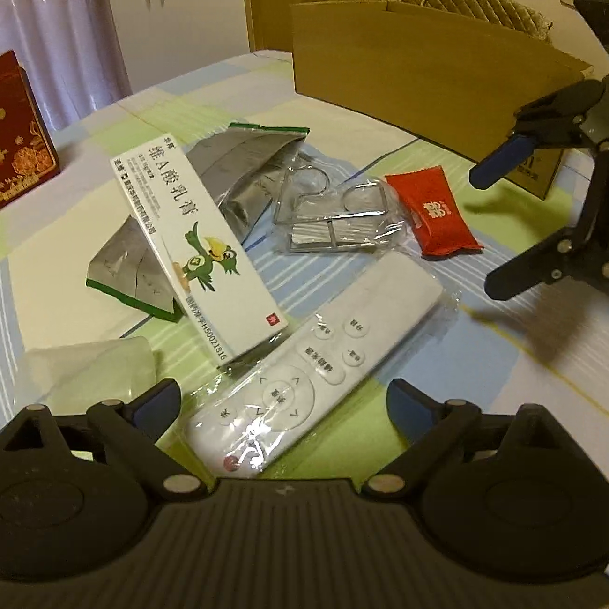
From the image, the width of the remote is estimated at 0.036 m.
